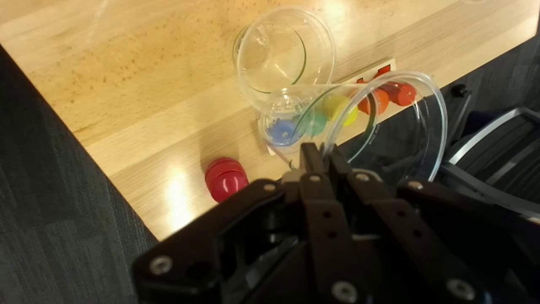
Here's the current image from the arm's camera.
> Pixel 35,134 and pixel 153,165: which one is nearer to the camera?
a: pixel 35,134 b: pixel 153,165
b
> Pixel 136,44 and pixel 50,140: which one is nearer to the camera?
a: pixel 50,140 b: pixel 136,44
b
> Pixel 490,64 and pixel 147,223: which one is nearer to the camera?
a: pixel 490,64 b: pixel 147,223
b
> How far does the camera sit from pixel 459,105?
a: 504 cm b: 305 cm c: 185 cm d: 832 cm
c
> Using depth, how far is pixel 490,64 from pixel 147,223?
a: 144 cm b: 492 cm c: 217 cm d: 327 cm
c
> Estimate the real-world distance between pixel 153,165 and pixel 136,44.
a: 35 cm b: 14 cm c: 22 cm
b
